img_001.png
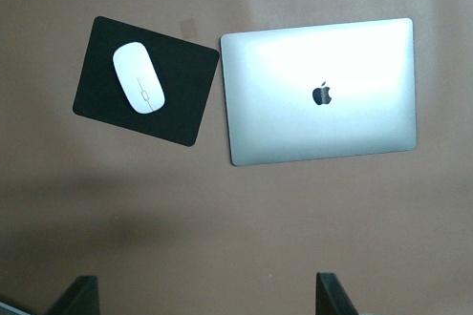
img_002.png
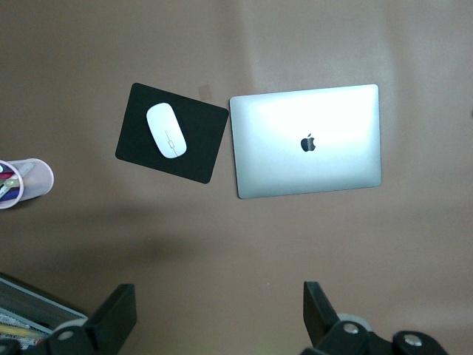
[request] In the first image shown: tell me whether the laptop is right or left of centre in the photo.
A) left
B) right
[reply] B
